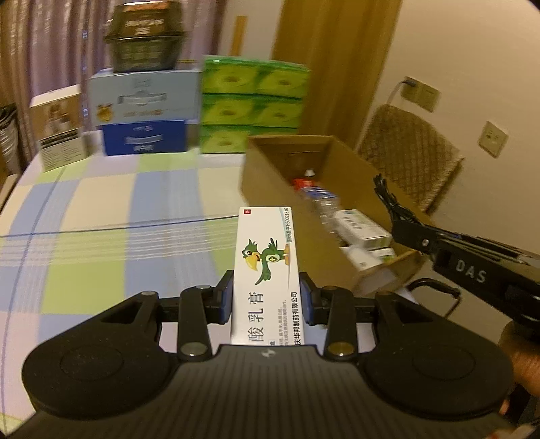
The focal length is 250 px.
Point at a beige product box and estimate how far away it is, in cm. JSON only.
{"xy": [267, 304], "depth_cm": 12.9}
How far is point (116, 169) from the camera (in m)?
0.518
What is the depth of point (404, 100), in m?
0.808
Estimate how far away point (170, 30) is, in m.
0.411
